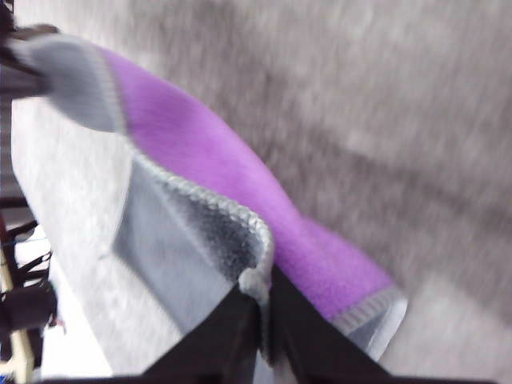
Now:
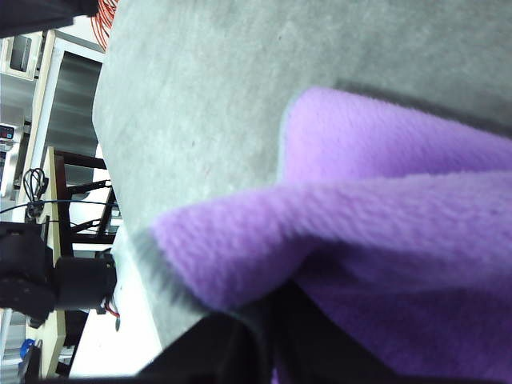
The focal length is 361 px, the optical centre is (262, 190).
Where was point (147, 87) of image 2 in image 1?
[48, 144]
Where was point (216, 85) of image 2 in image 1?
[87, 145]
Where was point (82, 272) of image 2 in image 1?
[27, 298]
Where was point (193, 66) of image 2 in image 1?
[72, 130]
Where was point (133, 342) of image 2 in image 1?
[75, 338]
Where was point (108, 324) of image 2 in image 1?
[58, 334]
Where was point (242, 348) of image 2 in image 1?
on the gripper
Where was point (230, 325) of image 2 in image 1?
on the gripper
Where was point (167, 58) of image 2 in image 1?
[56, 121]
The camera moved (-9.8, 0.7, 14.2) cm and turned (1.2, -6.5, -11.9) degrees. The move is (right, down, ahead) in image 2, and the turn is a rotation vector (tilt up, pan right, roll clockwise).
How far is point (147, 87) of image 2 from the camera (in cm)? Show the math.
Match in image 1: (48, 144)
Lens distortion: small
Without the rotation = (48, 144) rotated by (-1.2, 6.5, 11.9) degrees = (113, 117)
Disparity in x = 113 - 147 = -34 px
Pixels from centre = 113 - 262 = -149 px
Depth = (focal length * move right - pixels from centre * move ahead) / disparity = (361 * (-9.8) - (-149) * 14.2) / (-34) = (-3537.8 - (-2115.8)) / (-34) = -1422 / (-34) = 41.8 cm
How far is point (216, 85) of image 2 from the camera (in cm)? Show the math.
Match in image 1: (87, 145)
Lens distortion: small
Without the rotation = (87, 145) rotated by (-1.2, 6.5, 11.9) degrees = (147, 125)
Disparity in x = 147 - 216 = -69 px
Pixels from centre = 147 - 262 = -115 px
Depth = (focal length * move right - pixels from centre * move ahead) / disparity = (361 * (-9.8) - (-115) * 14.2) / (-69) = (-3537.8 - (-1633)) / (-69) = -1904.8 / (-69) = 27.6 cm
